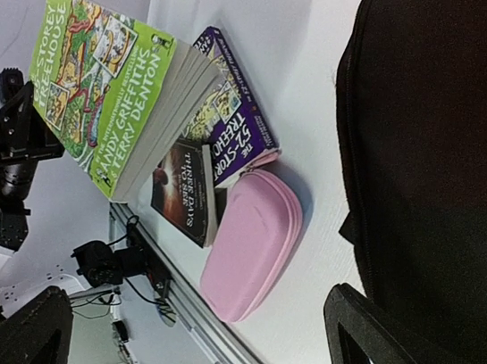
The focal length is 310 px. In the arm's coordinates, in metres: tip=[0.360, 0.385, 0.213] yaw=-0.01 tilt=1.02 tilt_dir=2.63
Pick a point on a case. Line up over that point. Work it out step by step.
Case: pixel (252, 244)
Going straight down, the gripper lands at: (380, 223)
Offset right in the image ≈ -0.151 m
Offset up in the image ≈ -0.058 m
Image right, in the arm's axes = (cos(yaw), sin(yaw)) = (cos(-0.01), sin(-0.01)) = (1.000, -0.010)
Image up, in the arm's axes = (-sin(yaw), cos(yaw)) = (0.010, 1.000)
Move = offset right × image right + offset up × image up = -0.151 × (1.000, -0.010) + (-0.058) × (0.010, 1.000) = (-0.152, -0.056) m
New position = tip + move = (0.360, 0.385) + (-0.152, -0.056) = (0.208, 0.329) m
Distance to move = √((-0.152)² + (-0.056)²) = 0.162 m
Lined up before moving (within 0.02 m)? 0.162 ≥ 0.02, so no
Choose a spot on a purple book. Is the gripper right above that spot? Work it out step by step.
Purple book: pixel (230, 135)
Going straight down, the gripper lands at: (380, 223)
Offset right in the image ≈ -0.214 m
Offset up in the image ≈ 0.059 m
Image right, in the arm's axes = (cos(yaw), sin(yaw)) = (cos(-0.01), sin(-0.01)) = (1.000, -0.010)
Image up, in the arm's axes = (-sin(yaw), cos(yaw)) = (0.010, 1.000)
Move = offset right × image right + offset up × image up = -0.214 × (1.000, -0.010) + 0.059 × (0.010, 1.000) = (-0.213, 0.061) m
New position = tip + move = (0.360, 0.385) + (-0.213, 0.061) = (0.147, 0.446) m
Distance to move = √((-0.213)² + 0.061²) = 0.222 m
Lined up (within 0.02 m)? 0.222 ≥ 0.02, so no
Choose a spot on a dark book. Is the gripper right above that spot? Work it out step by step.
Dark book: pixel (190, 190)
Going straight down, the gripper lands at: (380, 223)
Offset right in the image ≈ -0.297 m
Offset up in the image ≈ -0.020 m (measured in the arm's xy plane; from this camera angle, the point appears above the landing spot)
Image right, in the arm's axes = (cos(yaw), sin(yaw)) = (cos(-0.01), sin(-0.01)) = (1.000, -0.010)
Image up, in the arm's axes = (-sin(yaw), cos(yaw)) = (0.010, 1.000)
Move = offset right × image right + offset up × image up = -0.297 × (1.000, -0.010) + (-0.020) × (0.010, 1.000) = (-0.297, -0.017) m
New position = tip + move = (0.360, 0.385) + (-0.297, -0.017) = (0.063, 0.368) m
Distance to move = √((-0.297)² + (-0.017)²) = 0.297 m
Lined up (within 0.02 m)? 0.297 ≥ 0.02, so no
